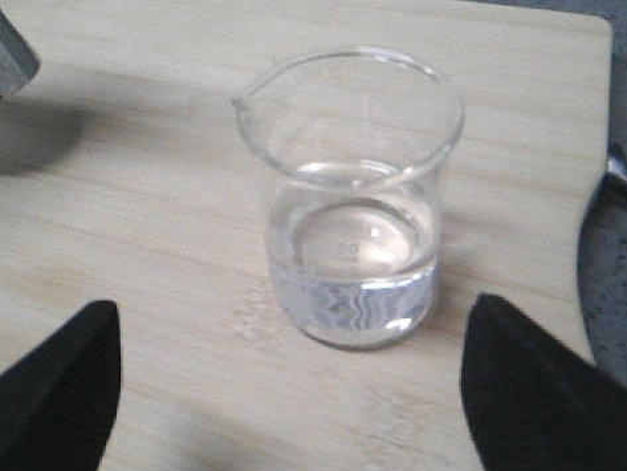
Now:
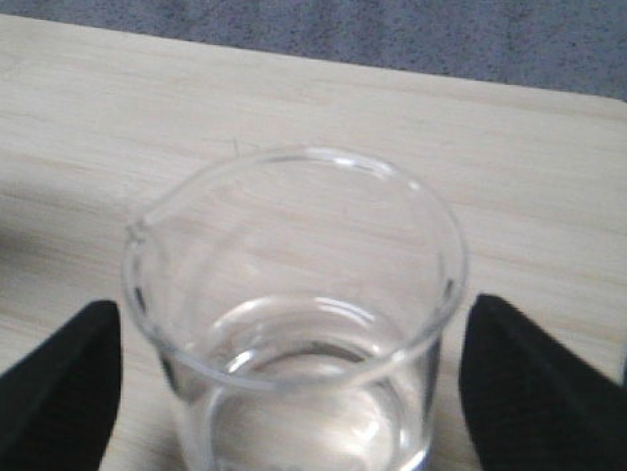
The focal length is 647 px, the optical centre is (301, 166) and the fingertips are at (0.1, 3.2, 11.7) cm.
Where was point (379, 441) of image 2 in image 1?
[400, 253]
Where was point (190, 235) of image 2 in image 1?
[273, 110]
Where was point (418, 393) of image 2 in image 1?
[428, 224]
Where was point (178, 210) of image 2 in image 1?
[263, 91]
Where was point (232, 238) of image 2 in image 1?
[299, 115]
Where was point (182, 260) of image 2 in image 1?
[268, 130]
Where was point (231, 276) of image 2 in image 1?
[300, 142]
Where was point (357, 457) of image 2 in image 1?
[385, 262]
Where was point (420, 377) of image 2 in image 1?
[430, 213]
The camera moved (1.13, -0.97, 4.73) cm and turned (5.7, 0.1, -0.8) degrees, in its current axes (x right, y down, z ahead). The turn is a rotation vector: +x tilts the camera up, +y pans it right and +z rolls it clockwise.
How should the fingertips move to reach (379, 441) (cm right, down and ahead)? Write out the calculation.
In image 1: (400, 253)
Lens distortion: small
Corrected for the turn = (400, 253) rotated by (-5.7, -0.1, 0.8) degrees = (399, 321)
Disparity in y = 321 - 441 = -120 px
Pixels from centre = 321 - 166 = 155 px
Depth = (focal length · move down - pixels from centre · move ahead) / disparity = (647 · (-0.97) - 155 · 4.73) / (-120) = (-627.59 - 733.15) / (-120) = -1360.74 / (-120) = 11.3 cm
Right of the camera = (x - centre x) · depth / focal length = (379 - 301) · 11.3 / 647 = 1.4 cm
Down from the camera = (y - centre y) · depth / focal length = (441 - 166) · 11.3 / 647 = 4.8 cm
Offset = (right, down, depth) - fingertips = (1.4, 4.8, 11.3) - (0.1, 3.2, 11.7) = (1.3, 1.6, -0.4) cm
Is that point where the fingertips would close? maybe
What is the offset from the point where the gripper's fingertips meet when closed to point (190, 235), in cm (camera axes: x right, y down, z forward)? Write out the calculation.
In image 1: (273, 110)
Lens distortion: small
Corrected for the turn = (273, 110) rotated by (-5.7, -0.1, 0.8) degrees = (272, 174)
Disparity in x = 272 - 190 = 82 px
Pixels from centre = 272 - 301 = -29 px
Depth = (focal length · move right - pixels from centre · move ahead) / disparity = (647 · 1.13 - (-29) · 4.73) / 82 = (731.11 - (-137.17)) / 82 = 868.28 / 82 = 10.6 cm
Right of the camera = (x - centre x) · depth / focal length = (190 - 301) · 10.6 / 647 = -1.8 cm
Down from the camera = (y - centre y) · depth / focal length = (235 - 166) · 10.6 / 647 = 1.1 cm
Offset = (right, down, depth) - fingertips = (-1.8, 1.1, 10.6) - (0.1, 3.2, 11.7) = (-1.9, -2.1, -1.1) cm
Is that point where the fingertips would close? no
